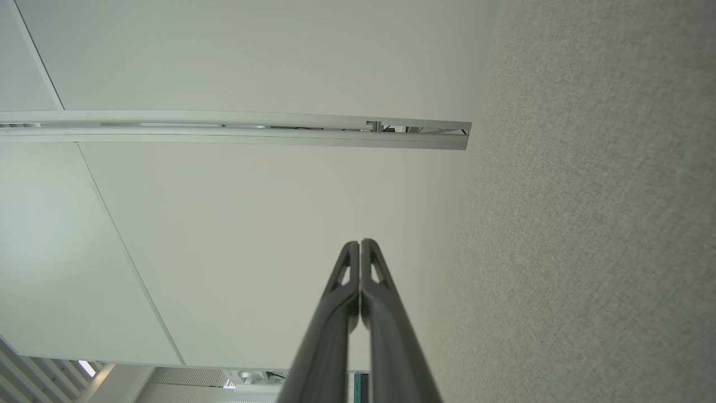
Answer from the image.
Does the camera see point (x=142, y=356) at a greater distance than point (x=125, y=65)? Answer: Yes.
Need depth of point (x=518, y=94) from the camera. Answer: Approximately 0.258 m.
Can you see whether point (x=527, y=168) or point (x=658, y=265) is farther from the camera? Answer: Point (x=527, y=168).
